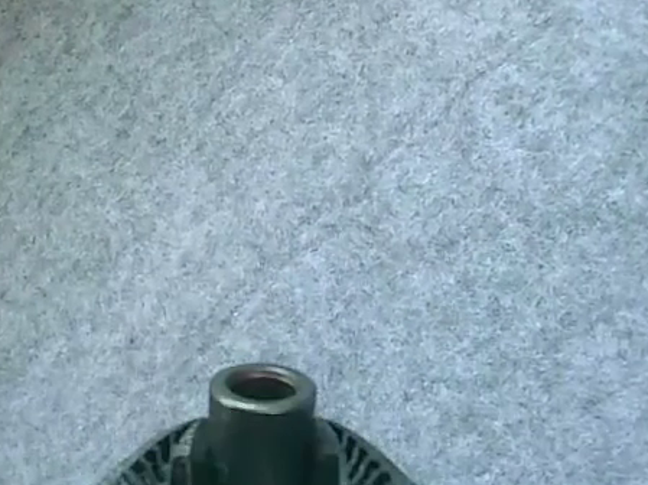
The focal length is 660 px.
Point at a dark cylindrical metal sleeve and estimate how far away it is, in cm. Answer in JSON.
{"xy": [257, 427], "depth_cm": 10.9}
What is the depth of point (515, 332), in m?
0.179
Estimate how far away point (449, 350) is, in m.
0.184
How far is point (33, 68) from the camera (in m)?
0.290
